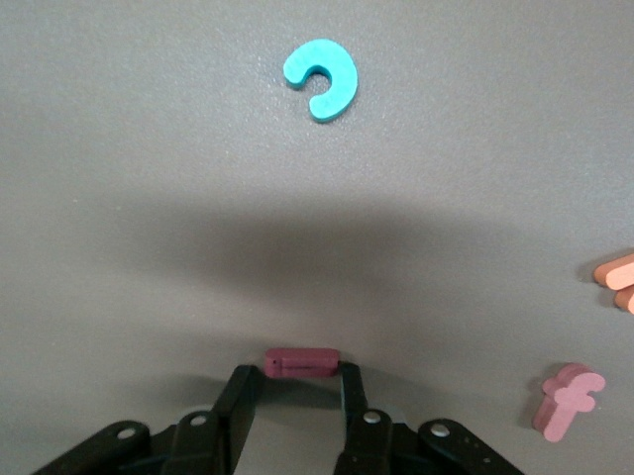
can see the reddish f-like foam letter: yes
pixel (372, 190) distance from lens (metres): 0.141
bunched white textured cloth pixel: no bunched white textured cloth in this image
